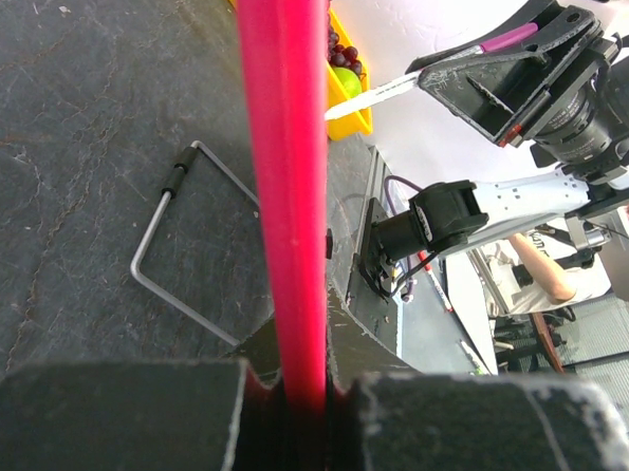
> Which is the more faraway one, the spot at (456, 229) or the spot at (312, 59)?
spot at (456, 229)
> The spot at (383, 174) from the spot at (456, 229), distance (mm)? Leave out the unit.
328
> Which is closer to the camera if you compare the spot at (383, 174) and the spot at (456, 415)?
spot at (456, 415)
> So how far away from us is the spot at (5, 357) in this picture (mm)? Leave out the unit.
173
